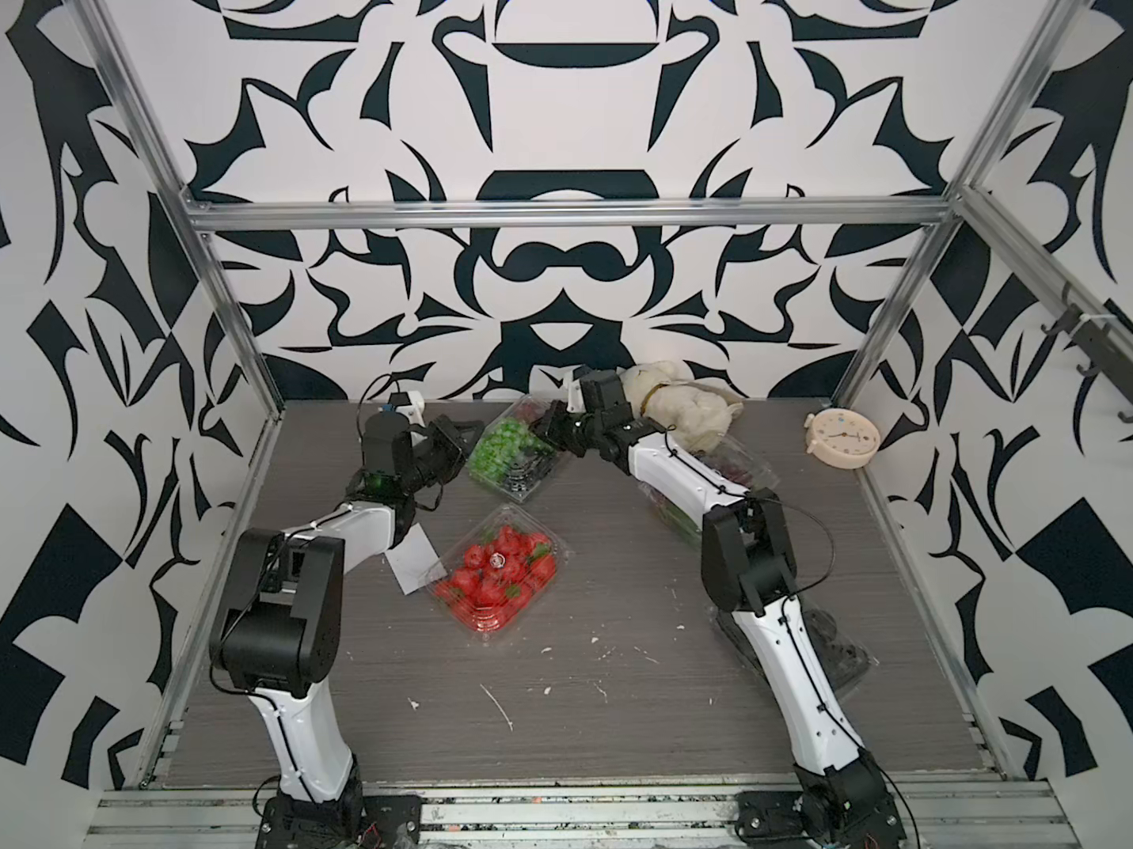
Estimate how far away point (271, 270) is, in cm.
103.3
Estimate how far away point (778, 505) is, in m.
0.682
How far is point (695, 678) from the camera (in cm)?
87.7
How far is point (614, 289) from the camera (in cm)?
107.7
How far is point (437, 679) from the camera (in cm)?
87.5
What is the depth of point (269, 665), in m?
0.503
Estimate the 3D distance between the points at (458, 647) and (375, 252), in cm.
66.3
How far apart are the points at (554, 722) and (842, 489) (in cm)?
68.4
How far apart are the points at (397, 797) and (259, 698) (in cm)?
34.6
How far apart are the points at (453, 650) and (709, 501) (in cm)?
45.4
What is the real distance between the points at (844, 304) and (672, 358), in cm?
31.9
